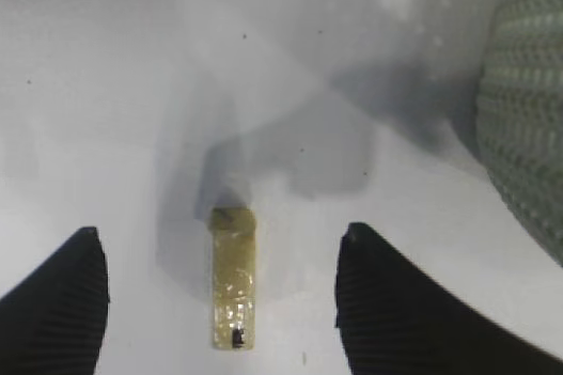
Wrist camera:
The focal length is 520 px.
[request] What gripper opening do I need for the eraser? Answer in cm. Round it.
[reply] 1
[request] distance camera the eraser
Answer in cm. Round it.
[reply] 14
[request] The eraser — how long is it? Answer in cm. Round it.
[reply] 4
